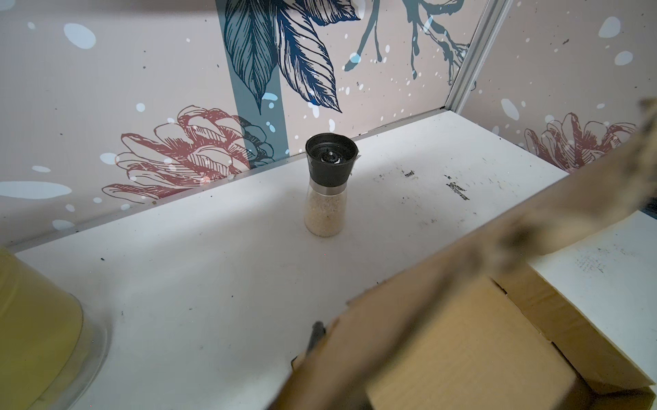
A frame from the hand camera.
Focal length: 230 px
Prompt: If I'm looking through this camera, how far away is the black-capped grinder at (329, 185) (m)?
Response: 0.279

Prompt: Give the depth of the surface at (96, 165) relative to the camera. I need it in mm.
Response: 325

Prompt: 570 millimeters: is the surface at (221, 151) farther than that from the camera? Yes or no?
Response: no

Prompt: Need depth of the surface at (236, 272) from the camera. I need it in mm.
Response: 297

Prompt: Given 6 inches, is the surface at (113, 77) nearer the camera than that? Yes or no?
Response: no

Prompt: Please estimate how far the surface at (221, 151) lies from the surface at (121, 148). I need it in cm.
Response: 13.5

